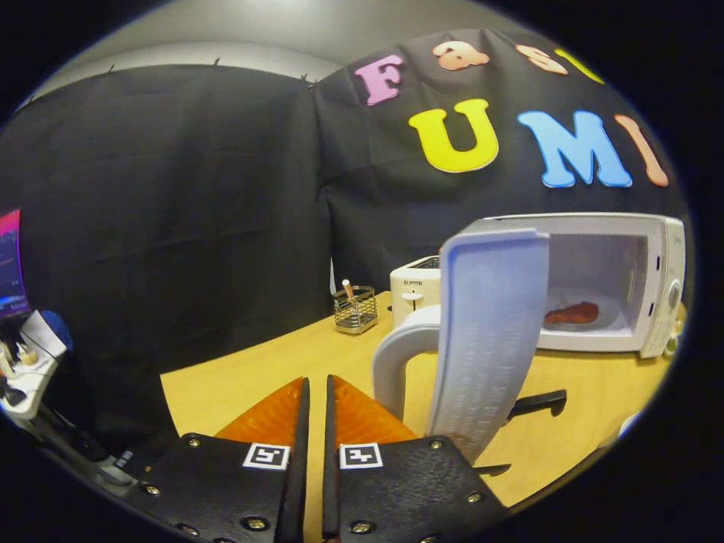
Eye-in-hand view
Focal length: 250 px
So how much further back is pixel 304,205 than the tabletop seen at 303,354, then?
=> roughly 0.471 metres
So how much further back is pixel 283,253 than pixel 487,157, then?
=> roughly 0.284 metres
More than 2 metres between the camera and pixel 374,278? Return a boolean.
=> false
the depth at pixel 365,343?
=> roughly 0.492 metres
